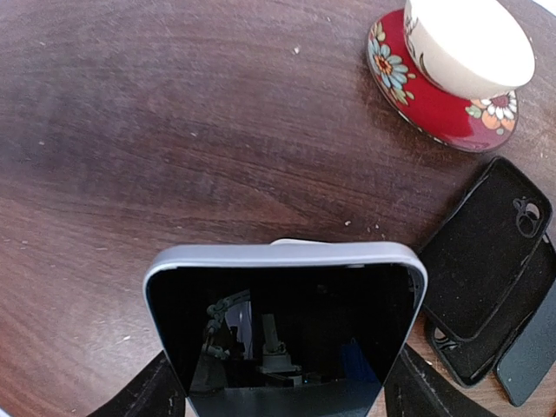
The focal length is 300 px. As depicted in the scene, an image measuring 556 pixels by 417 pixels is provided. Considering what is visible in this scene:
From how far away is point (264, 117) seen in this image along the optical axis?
0.706 ft

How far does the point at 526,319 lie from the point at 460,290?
0.300ft

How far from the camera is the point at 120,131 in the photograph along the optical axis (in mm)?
212

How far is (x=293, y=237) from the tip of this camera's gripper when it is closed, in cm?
11.2

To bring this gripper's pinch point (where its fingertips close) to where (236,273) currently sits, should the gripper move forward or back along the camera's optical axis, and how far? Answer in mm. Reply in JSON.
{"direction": "back", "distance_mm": 21}

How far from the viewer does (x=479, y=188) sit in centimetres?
20.2

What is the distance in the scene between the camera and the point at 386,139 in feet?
0.702

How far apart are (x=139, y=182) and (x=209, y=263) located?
17.0 centimetres

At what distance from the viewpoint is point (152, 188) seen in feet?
0.668

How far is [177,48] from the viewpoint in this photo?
0.228m

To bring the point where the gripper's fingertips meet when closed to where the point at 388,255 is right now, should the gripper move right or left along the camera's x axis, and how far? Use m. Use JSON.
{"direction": "right", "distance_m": 0.023}

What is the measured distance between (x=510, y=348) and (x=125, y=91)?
39.5 cm

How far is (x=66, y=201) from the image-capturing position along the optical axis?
0.200m

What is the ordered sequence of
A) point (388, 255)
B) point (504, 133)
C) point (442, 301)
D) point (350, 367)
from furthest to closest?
point (504, 133), point (442, 301), point (350, 367), point (388, 255)

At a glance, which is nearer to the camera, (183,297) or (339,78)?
(183,297)

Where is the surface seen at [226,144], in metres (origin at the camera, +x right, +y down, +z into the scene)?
(-0.041, -0.045, 0.211)

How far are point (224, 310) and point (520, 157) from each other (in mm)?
290

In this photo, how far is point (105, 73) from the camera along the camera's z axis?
0.734 feet

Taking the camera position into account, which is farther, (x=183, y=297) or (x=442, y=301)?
(x=442, y=301)

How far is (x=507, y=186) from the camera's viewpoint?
0.199 meters

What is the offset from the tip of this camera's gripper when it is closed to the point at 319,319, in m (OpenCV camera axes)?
(0.009, -0.021, -0.009)

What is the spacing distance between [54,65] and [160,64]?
0.143 m

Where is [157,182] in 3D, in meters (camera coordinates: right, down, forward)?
(-0.092, -0.017, 0.204)

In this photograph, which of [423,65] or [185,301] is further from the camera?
[423,65]

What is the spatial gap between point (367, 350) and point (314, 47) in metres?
0.235

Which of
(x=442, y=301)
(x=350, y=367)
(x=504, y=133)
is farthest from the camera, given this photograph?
(x=504, y=133)

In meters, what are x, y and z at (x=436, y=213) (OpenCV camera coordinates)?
(0.117, 0.005, 0.204)
